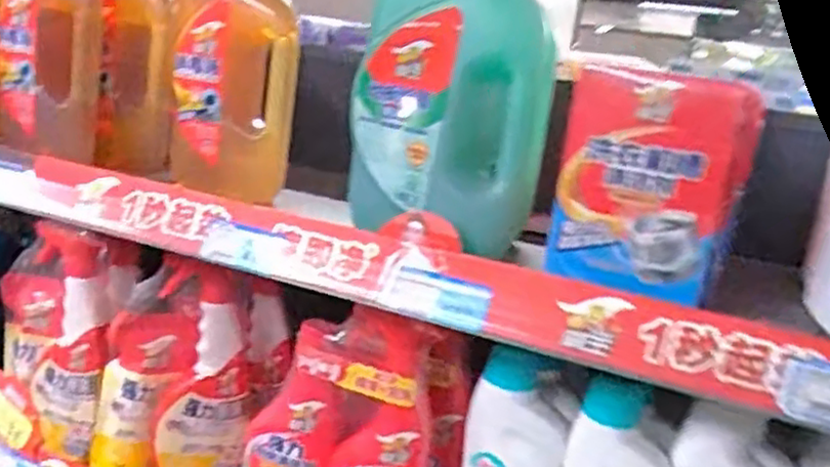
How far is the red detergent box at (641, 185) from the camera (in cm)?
57.3
